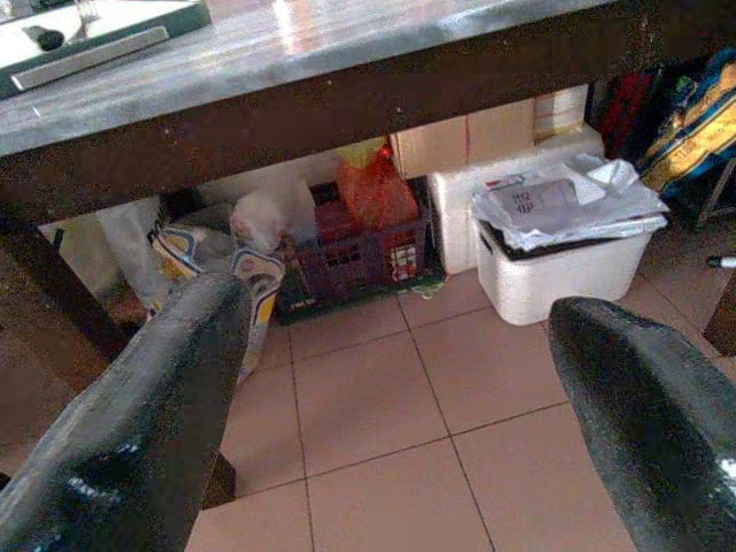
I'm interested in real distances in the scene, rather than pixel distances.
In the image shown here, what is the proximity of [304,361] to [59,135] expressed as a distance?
749 mm

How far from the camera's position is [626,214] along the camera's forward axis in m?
0.845

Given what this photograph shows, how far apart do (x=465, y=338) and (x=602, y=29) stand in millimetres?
690

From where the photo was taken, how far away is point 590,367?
0.087m

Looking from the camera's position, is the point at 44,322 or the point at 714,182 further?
the point at 714,182

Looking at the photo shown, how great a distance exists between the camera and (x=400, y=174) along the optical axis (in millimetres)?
981

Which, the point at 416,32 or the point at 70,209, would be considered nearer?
the point at 416,32

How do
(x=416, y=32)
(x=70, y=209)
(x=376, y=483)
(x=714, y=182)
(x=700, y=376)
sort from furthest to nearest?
(x=714, y=182)
(x=376, y=483)
(x=70, y=209)
(x=416, y=32)
(x=700, y=376)

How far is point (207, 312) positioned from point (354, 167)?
0.947 metres

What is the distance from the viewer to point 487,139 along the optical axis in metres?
0.960

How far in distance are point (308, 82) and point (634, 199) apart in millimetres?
722

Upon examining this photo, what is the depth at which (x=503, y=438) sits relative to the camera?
2.765ft

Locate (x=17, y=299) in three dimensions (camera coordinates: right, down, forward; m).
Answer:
(-0.354, 0.023, 0.462)

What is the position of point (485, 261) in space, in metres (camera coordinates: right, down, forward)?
(0.244, -0.031, 1.006)

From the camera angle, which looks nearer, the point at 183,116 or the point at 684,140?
the point at 183,116

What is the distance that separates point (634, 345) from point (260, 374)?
101.4 cm

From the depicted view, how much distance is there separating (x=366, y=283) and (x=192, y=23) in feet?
2.378

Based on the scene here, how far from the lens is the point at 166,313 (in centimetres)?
7.8

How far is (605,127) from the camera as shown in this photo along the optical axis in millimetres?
1210

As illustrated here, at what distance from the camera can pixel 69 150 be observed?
0.396 metres

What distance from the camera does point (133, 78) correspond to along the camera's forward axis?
15.04 inches

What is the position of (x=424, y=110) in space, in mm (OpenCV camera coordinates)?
(49, -153, 431)

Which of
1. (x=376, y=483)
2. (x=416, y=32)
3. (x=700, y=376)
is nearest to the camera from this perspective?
(x=700, y=376)
